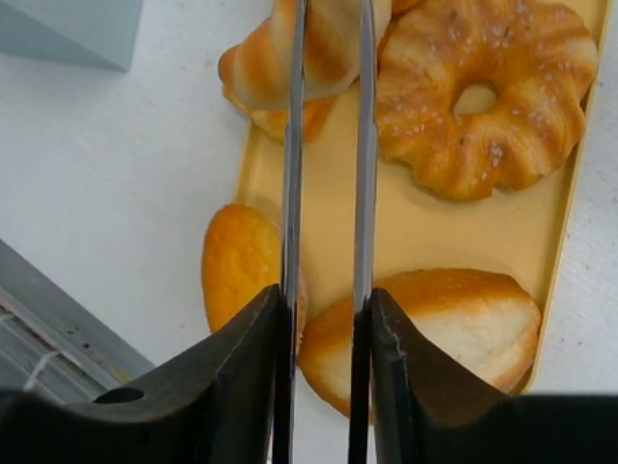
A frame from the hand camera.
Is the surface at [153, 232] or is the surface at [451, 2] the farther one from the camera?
surface at [153, 232]
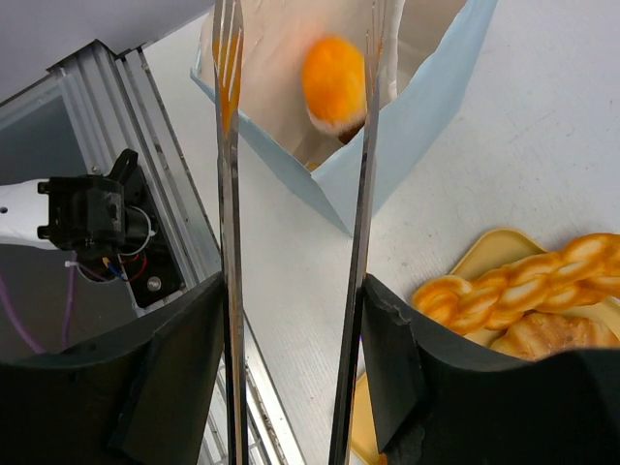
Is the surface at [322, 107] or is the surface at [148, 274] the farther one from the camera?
surface at [148, 274]
